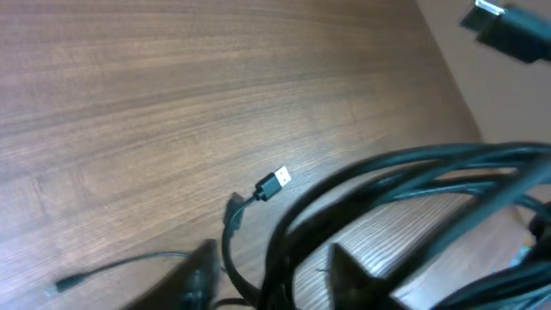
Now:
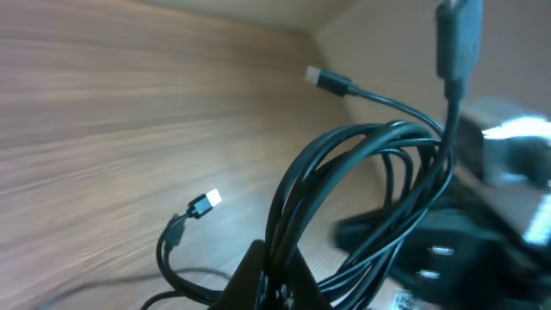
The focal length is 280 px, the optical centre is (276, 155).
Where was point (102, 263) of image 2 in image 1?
[194, 216]
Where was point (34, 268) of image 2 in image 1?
[142, 213]
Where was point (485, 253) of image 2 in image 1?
out of view
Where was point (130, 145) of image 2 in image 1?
[217, 106]
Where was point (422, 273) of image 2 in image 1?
out of view
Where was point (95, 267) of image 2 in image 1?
[189, 218]
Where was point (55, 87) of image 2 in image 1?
[153, 52]
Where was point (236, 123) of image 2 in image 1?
[320, 86]
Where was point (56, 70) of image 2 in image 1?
[153, 36]
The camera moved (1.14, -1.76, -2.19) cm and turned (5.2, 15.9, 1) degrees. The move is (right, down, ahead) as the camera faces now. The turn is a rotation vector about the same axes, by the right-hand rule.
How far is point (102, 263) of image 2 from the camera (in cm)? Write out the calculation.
In image 1: (194, 216)
Lens distortion: small
With the camera's turn undone = (194, 216) rotated by (-5.2, -15.9, -1) degrees = (97, 256)
Disparity in y = 256 - 263 = -7 px, too small to triangulate
Depth ≈ 31.6 cm
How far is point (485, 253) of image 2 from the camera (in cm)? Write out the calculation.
In image 1: out of view, so can't triangulate
Depth ≈ 16.5 cm
